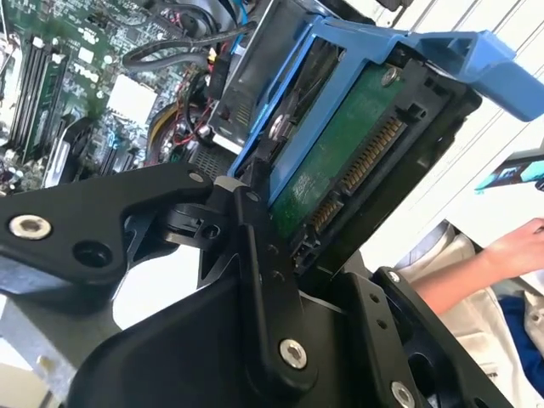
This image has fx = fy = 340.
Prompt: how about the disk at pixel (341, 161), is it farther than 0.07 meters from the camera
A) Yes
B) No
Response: A

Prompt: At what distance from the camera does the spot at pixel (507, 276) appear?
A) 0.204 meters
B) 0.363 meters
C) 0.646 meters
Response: C

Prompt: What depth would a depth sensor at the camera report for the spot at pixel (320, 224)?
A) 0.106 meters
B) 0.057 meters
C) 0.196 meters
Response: A

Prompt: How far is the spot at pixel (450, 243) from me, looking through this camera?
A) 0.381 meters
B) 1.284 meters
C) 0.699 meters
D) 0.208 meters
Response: C

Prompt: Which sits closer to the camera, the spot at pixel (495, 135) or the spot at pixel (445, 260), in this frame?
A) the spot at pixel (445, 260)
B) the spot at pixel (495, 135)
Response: B

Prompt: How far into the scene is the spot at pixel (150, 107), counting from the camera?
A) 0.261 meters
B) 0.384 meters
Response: B

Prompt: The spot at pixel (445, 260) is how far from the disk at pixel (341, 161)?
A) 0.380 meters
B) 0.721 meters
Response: B

